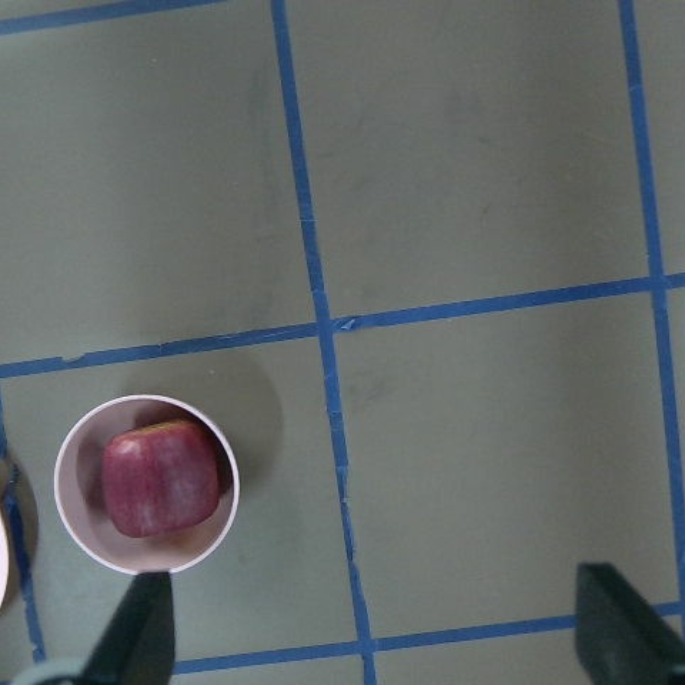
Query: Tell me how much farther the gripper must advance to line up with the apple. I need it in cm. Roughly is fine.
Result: 25
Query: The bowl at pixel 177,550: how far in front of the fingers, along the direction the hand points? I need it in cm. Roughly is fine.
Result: 27
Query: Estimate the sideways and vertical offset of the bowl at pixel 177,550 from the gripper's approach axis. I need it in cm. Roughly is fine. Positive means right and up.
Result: -11, -11
